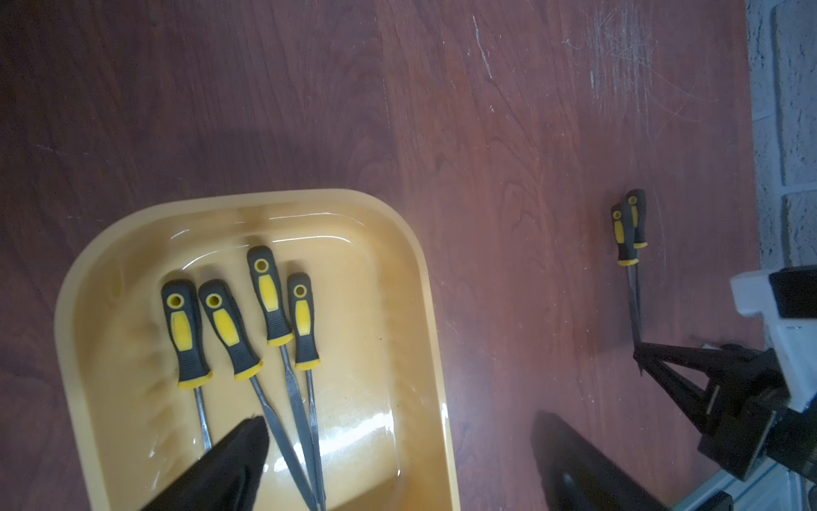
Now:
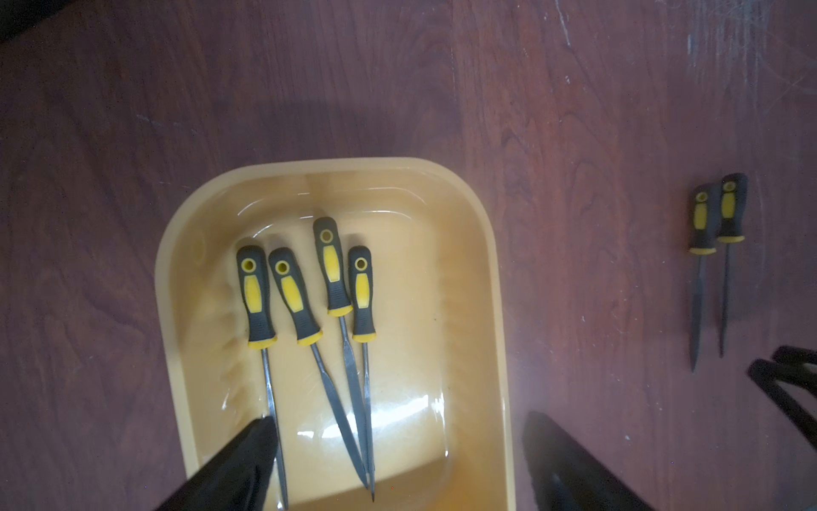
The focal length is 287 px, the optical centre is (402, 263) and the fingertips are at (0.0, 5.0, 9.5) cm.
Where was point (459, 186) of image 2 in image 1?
[389, 214]
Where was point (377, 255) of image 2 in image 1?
[317, 280]
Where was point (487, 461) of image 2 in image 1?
[436, 475]
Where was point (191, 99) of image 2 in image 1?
[104, 127]
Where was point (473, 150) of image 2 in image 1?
[409, 174]
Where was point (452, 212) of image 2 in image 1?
[387, 237]
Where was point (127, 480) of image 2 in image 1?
out of view
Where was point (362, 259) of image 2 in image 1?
[301, 285]
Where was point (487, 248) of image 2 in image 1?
[419, 270]
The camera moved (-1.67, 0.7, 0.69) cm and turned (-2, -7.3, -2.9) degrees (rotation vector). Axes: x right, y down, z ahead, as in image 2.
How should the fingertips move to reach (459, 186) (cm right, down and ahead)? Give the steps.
Same point in image 1: (389, 214)
Lens distortion: small
Without the rotation = (389, 214) rotated by (2, 7.3, 2.9) degrees = (428, 204)
Parallax in x = 428 − 459 = -31 px
Pixels from centre = 428 − 402 = 26 px
Depth = (focal length × move right − pixels from centre × move ahead) / parallax = (287 × (-1.67) − 26 × 0.69) / (-31) = (-479.29 − 17.94) / (-31) = -497.23 / (-31) = 16.0 cm
Right of the camera ≈ 3.2 cm
Down from the camera ≈ -4.0 cm
Offset = (right, down, depth) − fingertips = (3.2, -4.0, 16.0) − (0.0, 5.0, 9.5) = (3.2, -9.0, 6.5) cm
Would closing now pinch that exact spot? no
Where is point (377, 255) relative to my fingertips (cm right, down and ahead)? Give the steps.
Same point in image 1: (317, 280)
Lens distortion: small
Without the rotation = (317, 280) rotated by (2, 7.3, 2.9) degrees = (355, 266)
Parallax in x = 355 − 377 = -22 px
Pixels from centre = 355 − 402 = -47 px
Depth = (focal length × move right − pixels from centre × move ahead) / parallax = (287 × (-1.67) − (-47) × 0.69) / (-22) = (-479.29 − (-32.43)) / (-22) = -446.86 / (-22) = 20.3 cm
Right of the camera = (x − centre x) × depth / focal length = (377 − 402) × 20.3 / 287 = -1.8 cm
Down from the camera = (y − centre y) × depth / focal length = (255 − 263) × 20.3 / 287 = -0.6 cm
Offset = (right, down, depth) − fingertips = (-1.8, -0.6, 20.3) − (0.0, 5.0, 9.5) = (-1.8, -5.6, 10.8) cm
Would closing now pinch that exact spot? no
